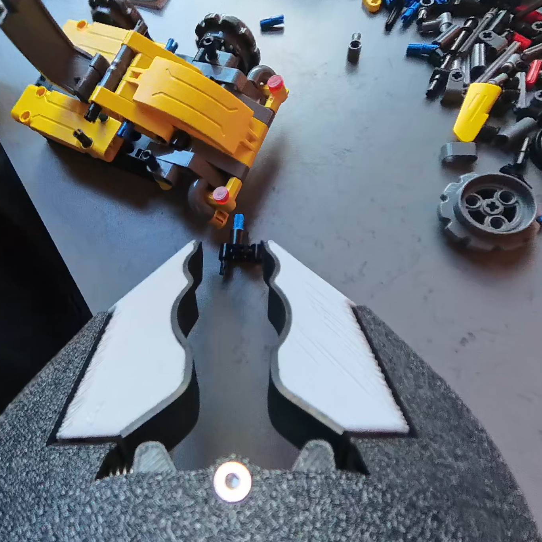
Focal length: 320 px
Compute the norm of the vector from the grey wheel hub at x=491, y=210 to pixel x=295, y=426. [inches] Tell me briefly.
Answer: About 5.6 inches apart.
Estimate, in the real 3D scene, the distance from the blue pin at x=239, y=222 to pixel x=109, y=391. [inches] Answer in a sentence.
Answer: The distance is about 3.8 inches.
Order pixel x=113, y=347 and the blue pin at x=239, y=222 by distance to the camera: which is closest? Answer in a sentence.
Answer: Pixel x=113, y=347 is in front.
